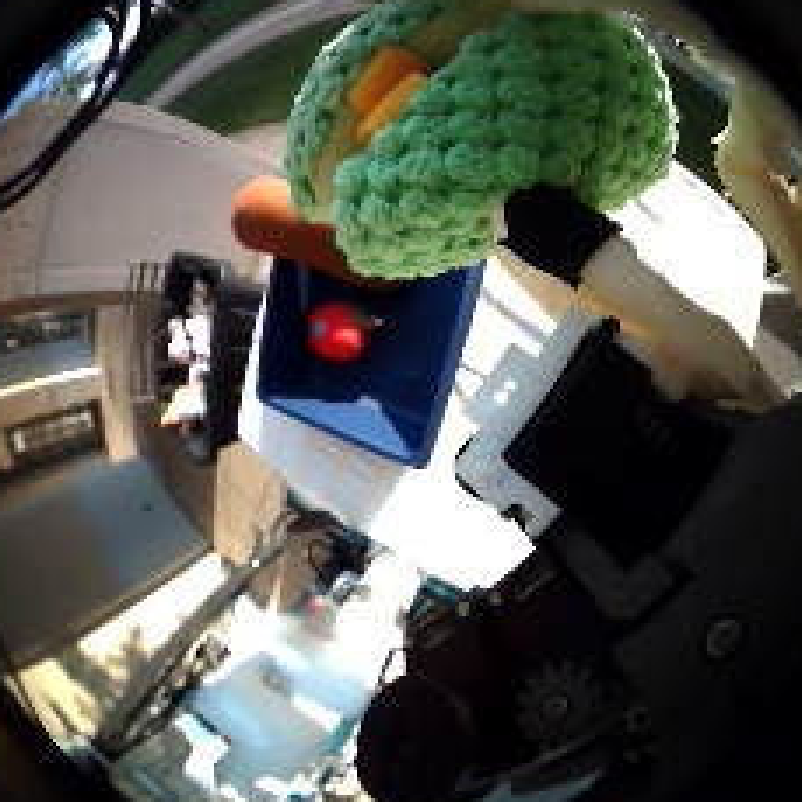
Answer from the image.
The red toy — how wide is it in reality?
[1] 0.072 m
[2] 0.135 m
1
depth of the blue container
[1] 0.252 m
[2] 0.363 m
2
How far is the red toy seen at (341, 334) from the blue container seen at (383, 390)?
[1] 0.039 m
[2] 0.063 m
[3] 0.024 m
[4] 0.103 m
4
